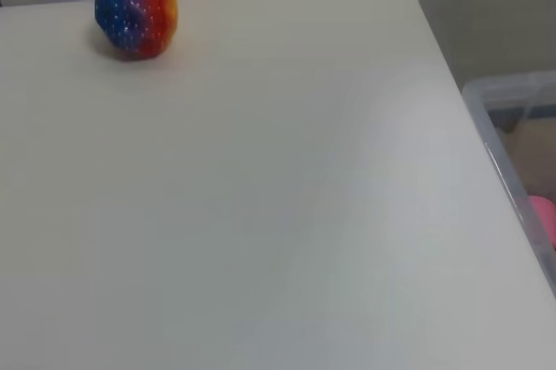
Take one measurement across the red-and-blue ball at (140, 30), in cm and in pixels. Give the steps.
Real size ≈ 5.7 cm
Opposite edges: (102, 30), (175, 30)
Size in the image = 175 − 102 = 73 px
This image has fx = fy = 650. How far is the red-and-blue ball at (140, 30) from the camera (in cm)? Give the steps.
Depth = focal length × real size ÷ size in the image = 650 × 5.7 ÷ 73 = 50.8 cm
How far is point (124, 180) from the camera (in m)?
0.49
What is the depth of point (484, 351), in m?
0.42
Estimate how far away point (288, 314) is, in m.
0.43
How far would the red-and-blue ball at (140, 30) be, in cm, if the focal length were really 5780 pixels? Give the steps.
Depth = focal length × real size ÷ size in the image = 5780 × 5.7 ÷ 73 = 451.3 cm
